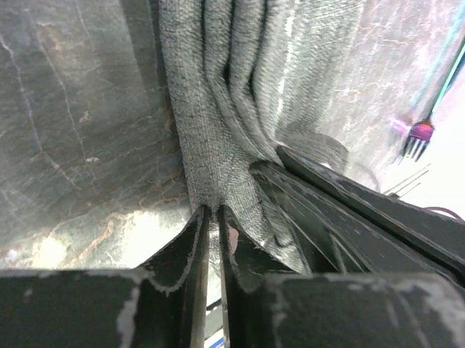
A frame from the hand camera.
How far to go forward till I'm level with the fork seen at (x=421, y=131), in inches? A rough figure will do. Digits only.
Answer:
7
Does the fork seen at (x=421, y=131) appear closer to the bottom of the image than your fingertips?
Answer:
no
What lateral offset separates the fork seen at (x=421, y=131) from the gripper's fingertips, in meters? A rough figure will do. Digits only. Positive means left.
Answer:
-0.24
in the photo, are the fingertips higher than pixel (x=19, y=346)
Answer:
yes
